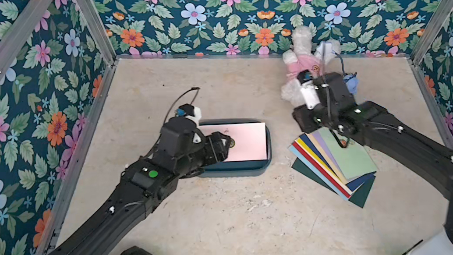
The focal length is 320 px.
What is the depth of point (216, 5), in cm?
109.6
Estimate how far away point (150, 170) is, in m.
0.581
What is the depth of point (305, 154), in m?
0.961
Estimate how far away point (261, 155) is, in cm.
94.8
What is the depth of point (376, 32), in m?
1.178
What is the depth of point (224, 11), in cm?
111.4
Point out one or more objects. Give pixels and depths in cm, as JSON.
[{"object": "dark green envelope", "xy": [359, 199], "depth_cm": 88.7}, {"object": "navy blue envelope", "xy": [352, 185], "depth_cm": 89.5}, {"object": "red envelope", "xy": [297, 146], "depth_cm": 97.9}]
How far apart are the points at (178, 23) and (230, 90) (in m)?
0.305
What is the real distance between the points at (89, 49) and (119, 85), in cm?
16.0
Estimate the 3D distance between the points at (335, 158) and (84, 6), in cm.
93.8
